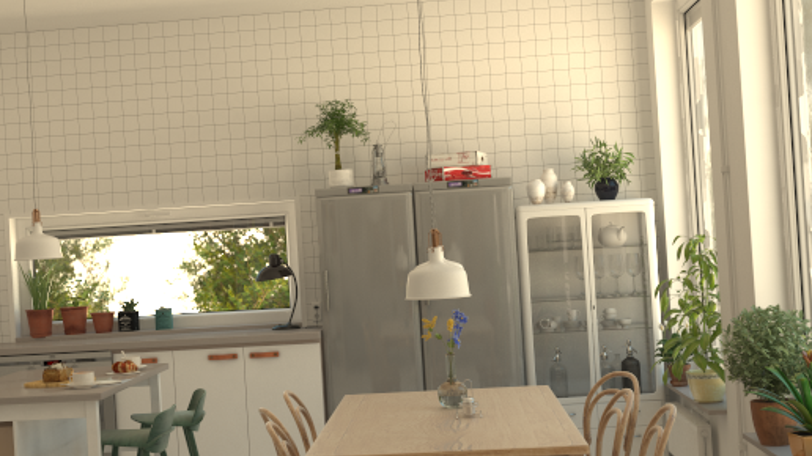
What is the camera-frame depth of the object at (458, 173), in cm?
832.2
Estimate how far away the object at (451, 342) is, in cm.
551.0
